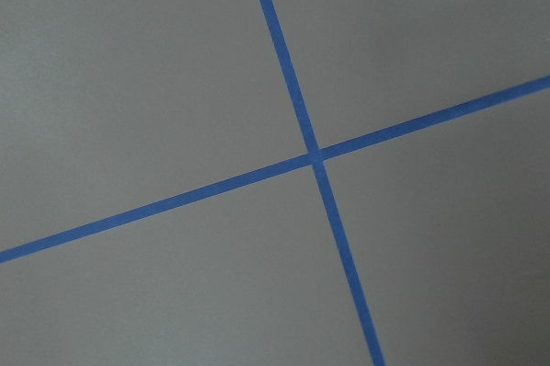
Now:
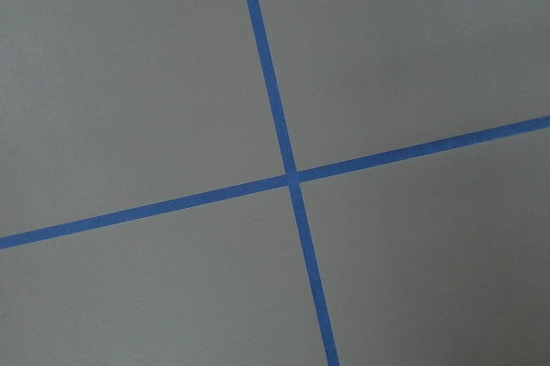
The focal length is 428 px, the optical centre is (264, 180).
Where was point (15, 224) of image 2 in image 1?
[45, 227]
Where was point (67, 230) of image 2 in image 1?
[96, 228]
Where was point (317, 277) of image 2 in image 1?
[349, 254]
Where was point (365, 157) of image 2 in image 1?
[388, 128]
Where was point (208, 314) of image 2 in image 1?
[242, 300]
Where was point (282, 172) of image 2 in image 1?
[304, 151]
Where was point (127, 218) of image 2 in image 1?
[153, 211]
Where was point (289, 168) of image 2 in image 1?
[311, 147]
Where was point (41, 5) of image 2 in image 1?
[50, 8]
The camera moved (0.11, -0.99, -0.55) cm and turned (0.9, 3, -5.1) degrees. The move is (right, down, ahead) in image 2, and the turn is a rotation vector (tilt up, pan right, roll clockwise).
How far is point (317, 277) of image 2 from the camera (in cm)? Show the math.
In image 1: (349, 254)
Lens distortion: small
Corrected for the turn = (349, 254) rotated by (-0.9, -3, 5.1) degrees = (319, 267)
Disparity in y = 267 − 277 = -10 px
Pixels from centre = 267 − 180 = 87 px
Depth = (focal length × move down − pixels from centre × move ahead) / disparity = (428 × (-0.99) − 87 × (-0.55)) / (-10) = (-423.72 − (-47.85)) / (-10) = -375.87 / (-10) = 37.6 cm
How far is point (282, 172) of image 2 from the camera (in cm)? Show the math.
In image 1: (304, 151)
Lens distortion: small
Corrected for the turn = (304, 151) rotated by (-0.9, -3, 5.1) degrees = (284, 160)
Disparity in y = 160 − 172 = -12 px
Pixels from centre = 160 − 180 = -20 px
Depth = (focal length × move down − pixels from centre × move ahead) / disparity = (428 × (-0.99) − (-20) × (-0.55)) / (-12) = (-423.72 − 11) / (-12) = -434.72 / (-12) = 36.2 cm
